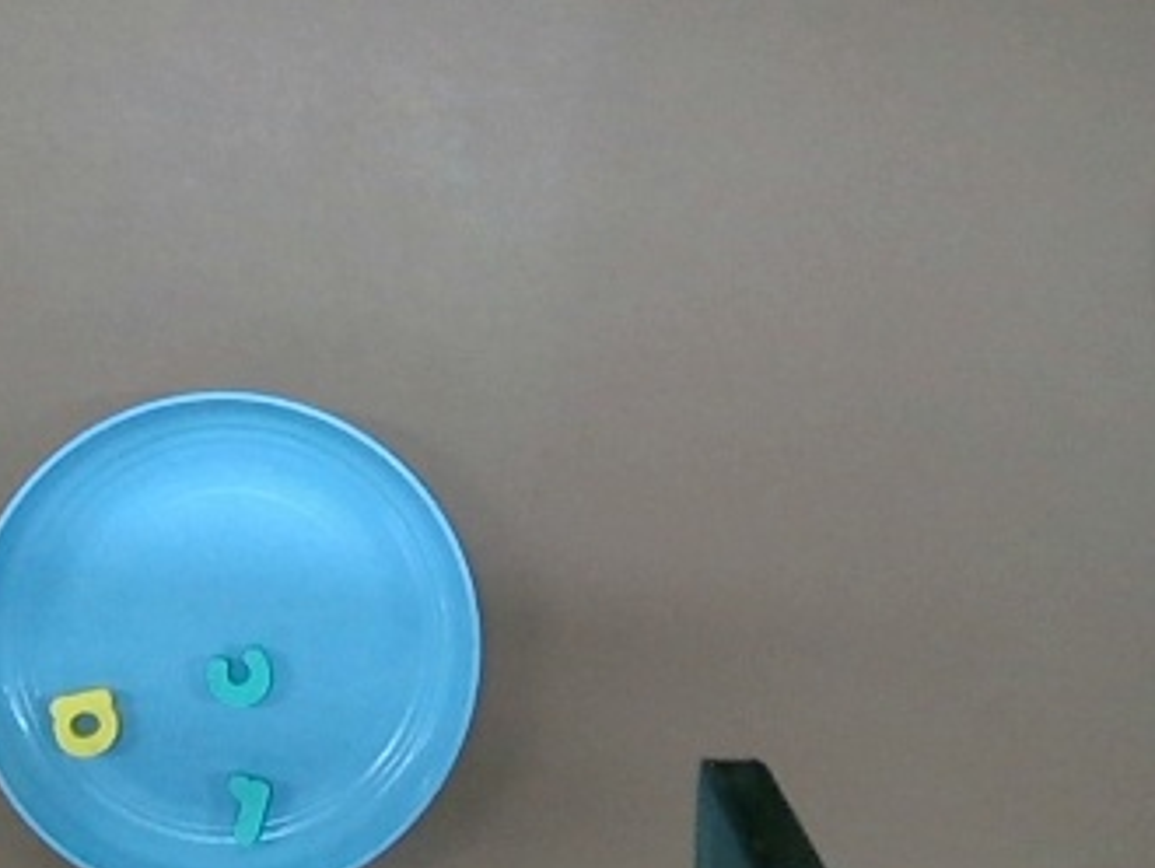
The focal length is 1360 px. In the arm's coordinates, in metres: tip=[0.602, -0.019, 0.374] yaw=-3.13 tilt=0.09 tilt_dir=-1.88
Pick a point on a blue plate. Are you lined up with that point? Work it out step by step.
Blue plate: at (309, 544)
Going straight down, the gripper lands at: (335, 436)
Gap right in the picture ≈ -0.012 m
Gap up in the picture ≈ -0.044 m
Picture right, in the arm's axes = (cos(yaw), sin(yaw)) = (cos(-3.13), sin(-3.13)) = (-1.000, -0.012)
Picture up, in the arm's axes = (-sin(yaw), cos(yaw)) = (0.012, -1.000)
Move = gap right × picture right + gap up × picture up = -0.012 × (-1.000, -0.012) + (-0.044) × (0.012, -1.000) = (0.011, 0.044) m
New position = tip + move = (0.602, -0.019) + (0.011, 0.044) = (0.613, 0.025) m
Length of the move = √(0.011² + 0.044²) = 0.045 m
Lined up (within 0.02 m)? 0.045 ≥ 0.02, so no
